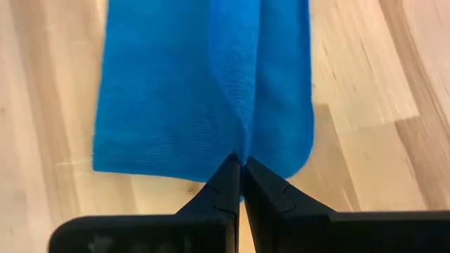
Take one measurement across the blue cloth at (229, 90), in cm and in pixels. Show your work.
Physical size ~ 14.1 cm
Edge pixels: (100, 90), (311, 90)
Size in the image = 311 - 100 = 211 px
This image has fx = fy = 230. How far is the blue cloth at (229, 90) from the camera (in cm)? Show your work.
Distance from the camera = focal length * physical size / size in the image = 230 * 14.1 / 211 = 15.4 cm
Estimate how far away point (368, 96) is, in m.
0.129
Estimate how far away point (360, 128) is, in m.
0.128
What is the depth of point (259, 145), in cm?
13.7
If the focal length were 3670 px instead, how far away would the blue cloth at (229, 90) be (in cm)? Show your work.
Distance from the camera = focal length * physical size / size in the image = 3670 * 14.1 / 211 = 245.2 cm
